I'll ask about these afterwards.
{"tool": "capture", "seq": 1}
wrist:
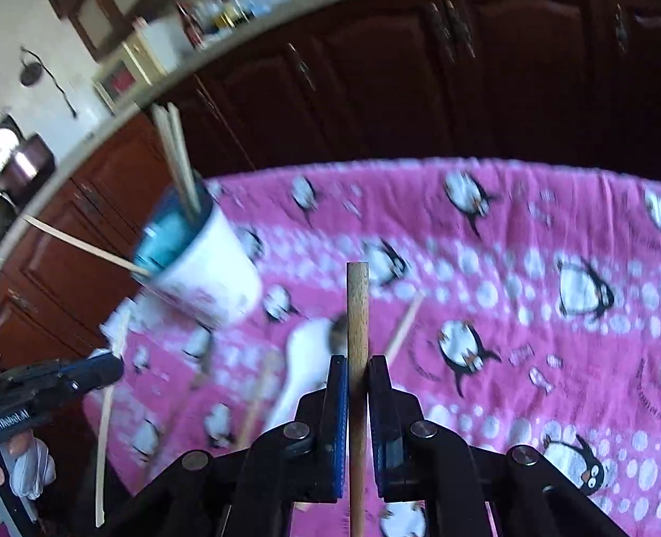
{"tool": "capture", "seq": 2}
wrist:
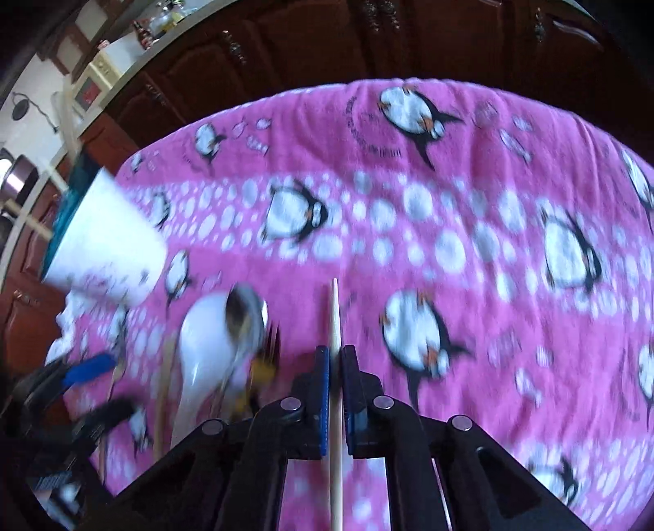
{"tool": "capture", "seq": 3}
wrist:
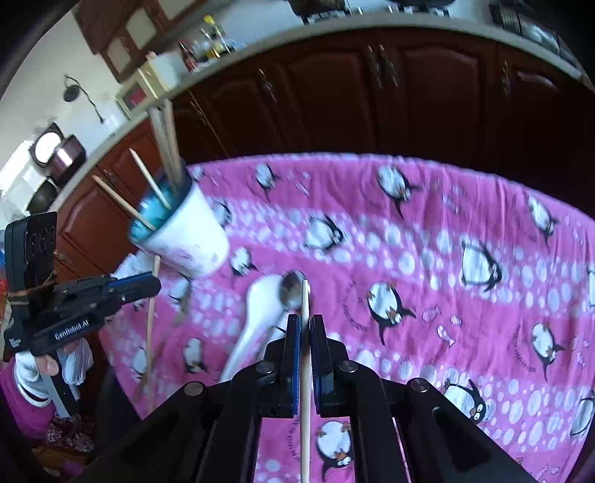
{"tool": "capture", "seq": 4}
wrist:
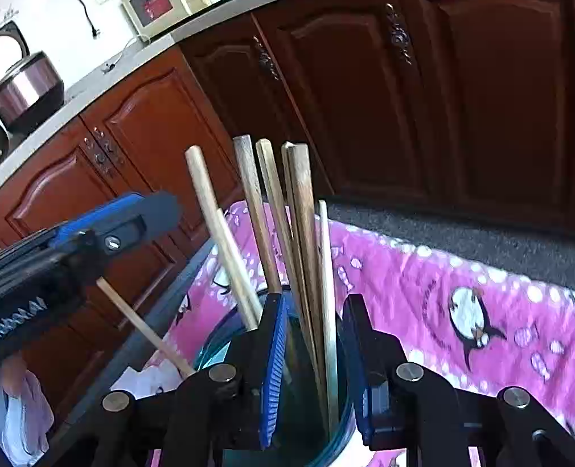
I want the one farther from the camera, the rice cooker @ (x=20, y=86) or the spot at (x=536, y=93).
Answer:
The rice cooker @ (x=20, y=86)
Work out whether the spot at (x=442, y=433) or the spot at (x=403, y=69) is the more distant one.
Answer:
The spot at (x=403, y=69)
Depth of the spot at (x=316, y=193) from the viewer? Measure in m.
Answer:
About 1.265 metres
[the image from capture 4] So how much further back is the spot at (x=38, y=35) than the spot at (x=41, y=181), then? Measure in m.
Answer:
About 0.208 metres
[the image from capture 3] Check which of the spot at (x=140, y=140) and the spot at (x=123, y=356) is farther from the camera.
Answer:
The spot at (x=140, y=140)
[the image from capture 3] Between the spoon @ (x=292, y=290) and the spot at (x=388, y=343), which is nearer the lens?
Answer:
The spot at (x=388, y=343)
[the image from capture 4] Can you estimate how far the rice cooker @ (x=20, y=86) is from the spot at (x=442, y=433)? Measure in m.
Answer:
About 1.207 metres
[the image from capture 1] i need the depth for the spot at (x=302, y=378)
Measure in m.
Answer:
About 0.269 metres
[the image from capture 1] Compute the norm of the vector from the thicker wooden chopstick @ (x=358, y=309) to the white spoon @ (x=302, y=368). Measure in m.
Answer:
About 0.166 metres
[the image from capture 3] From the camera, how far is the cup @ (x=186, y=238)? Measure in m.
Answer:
About 0.254 metres
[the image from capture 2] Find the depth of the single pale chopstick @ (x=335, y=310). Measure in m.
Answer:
About 0.134 metres
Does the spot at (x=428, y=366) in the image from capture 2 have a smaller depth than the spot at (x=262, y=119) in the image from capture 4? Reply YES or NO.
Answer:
YES
